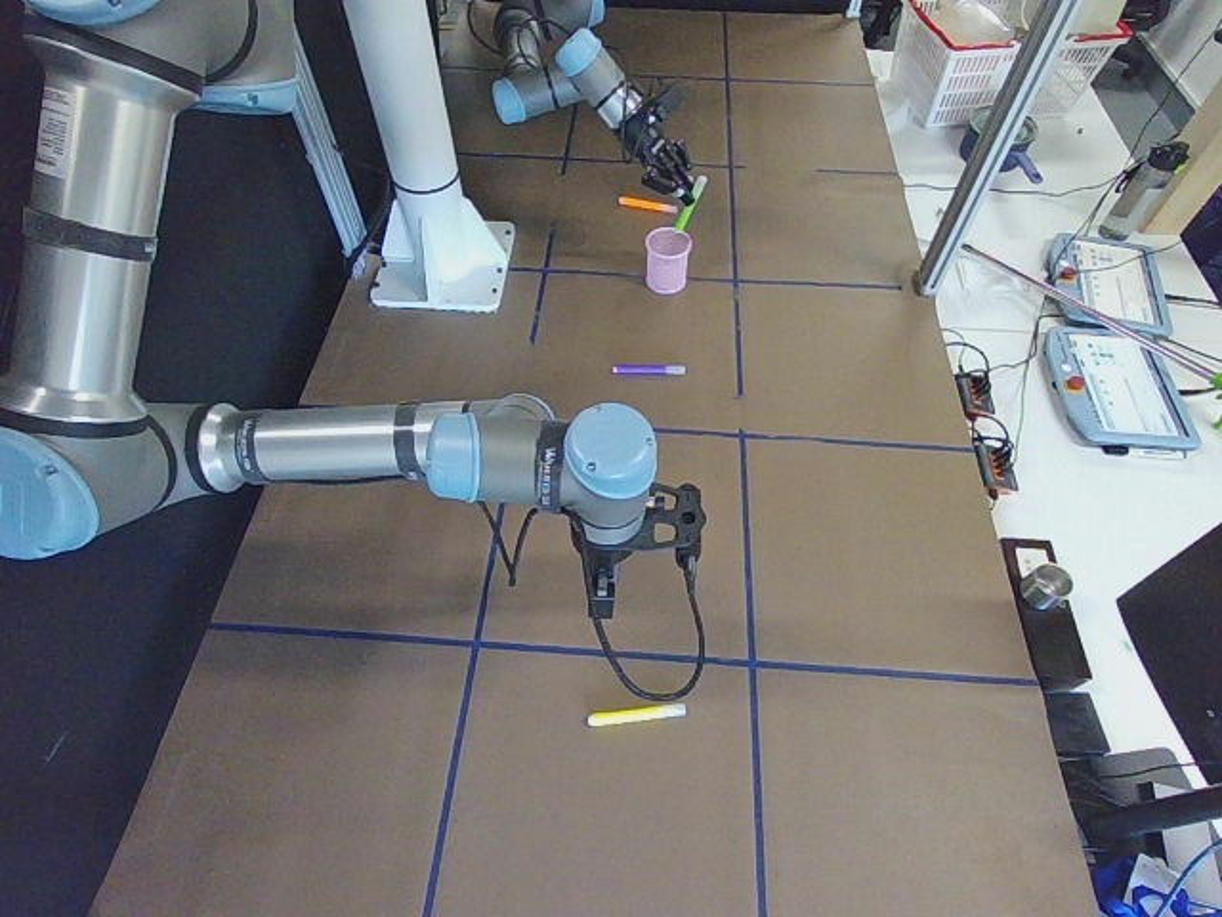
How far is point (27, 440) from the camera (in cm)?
55.4
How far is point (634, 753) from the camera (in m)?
0.936
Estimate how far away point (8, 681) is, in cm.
79.4
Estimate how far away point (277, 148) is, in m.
1.298
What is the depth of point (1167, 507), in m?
1.272
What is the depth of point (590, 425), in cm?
57.5
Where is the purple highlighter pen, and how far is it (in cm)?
(617, 369), 132.0 cm
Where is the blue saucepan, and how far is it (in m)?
(980, 121), 1.206 m
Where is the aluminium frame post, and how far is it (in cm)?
(1014, 98), 110.2 cm
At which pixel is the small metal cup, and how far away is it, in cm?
(1047, 585), 109.1 cm
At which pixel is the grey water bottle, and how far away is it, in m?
(1140, 188), 1.572 m
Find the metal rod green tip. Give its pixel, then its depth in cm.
(1129, 331), 146.6 cm
